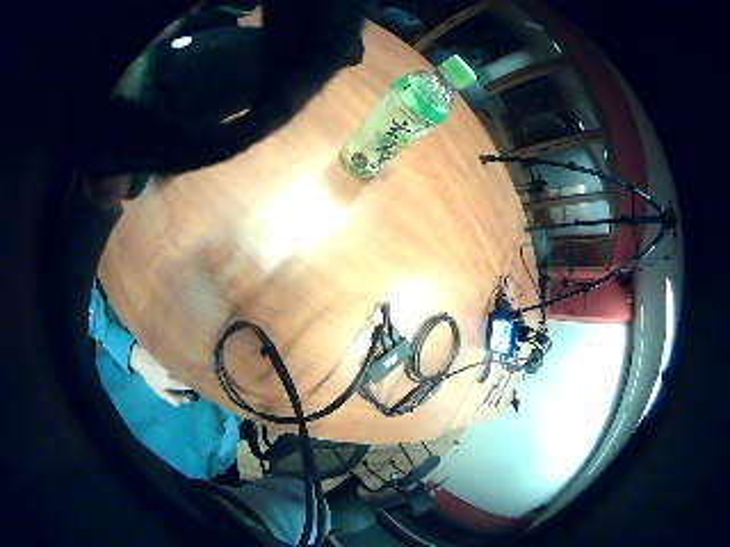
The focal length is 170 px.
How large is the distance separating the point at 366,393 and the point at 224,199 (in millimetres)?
341

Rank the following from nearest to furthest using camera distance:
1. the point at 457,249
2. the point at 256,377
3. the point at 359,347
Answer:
the point at 256,377 → the point at 359,347 → the point at 457,249

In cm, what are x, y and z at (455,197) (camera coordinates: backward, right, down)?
(-36.8, 20.1, -15.8)

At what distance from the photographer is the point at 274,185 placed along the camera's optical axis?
0.19 m

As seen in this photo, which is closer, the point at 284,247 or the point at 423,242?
the point at 284,247

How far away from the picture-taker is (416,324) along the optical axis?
11.15 inches

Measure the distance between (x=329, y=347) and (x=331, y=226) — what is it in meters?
0.16

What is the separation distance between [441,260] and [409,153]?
0.736 ft

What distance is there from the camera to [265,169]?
17.9cm

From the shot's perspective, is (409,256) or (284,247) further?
(409,256)

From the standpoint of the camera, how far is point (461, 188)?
15.30 inches

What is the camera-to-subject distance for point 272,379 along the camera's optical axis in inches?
6.73

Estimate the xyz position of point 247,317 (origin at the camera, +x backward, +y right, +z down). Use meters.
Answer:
(-0.166, -0.142, 0.063)

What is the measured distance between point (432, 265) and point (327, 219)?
0.20 meters

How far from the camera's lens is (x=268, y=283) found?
0.597 feet

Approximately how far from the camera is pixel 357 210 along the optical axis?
246 millimetres

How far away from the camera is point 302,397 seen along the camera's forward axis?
18.6cm

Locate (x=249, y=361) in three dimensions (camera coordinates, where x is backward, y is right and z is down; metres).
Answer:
(-0.161, -0.145, 0.118)

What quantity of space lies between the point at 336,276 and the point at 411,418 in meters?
0.36

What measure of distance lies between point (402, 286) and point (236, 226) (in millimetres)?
246

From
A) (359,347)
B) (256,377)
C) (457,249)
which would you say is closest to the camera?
(256,377)

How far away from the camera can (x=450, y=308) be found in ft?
1.08
